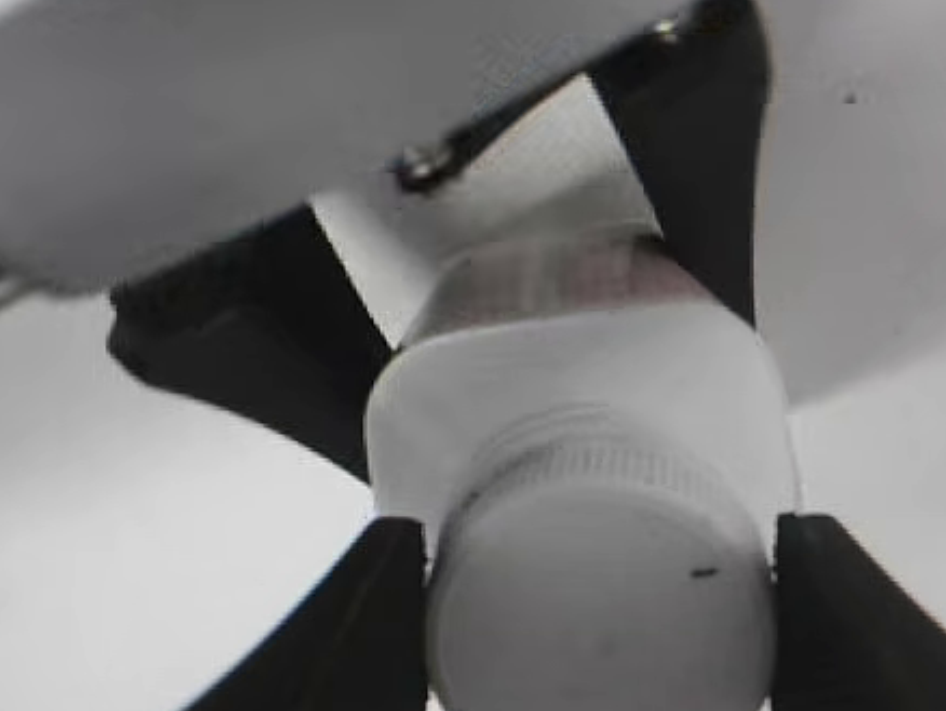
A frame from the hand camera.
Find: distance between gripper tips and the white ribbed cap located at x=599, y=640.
1.3 centimeters
